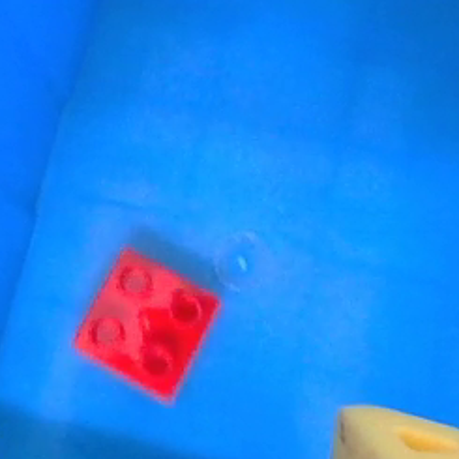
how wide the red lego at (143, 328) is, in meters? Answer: Probably around 0.030 m.
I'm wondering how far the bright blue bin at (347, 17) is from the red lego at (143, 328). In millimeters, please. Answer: 114 mm
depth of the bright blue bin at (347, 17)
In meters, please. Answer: The depth is 0.229 m.
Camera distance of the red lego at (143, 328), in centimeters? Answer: Close to 20.2 cm.
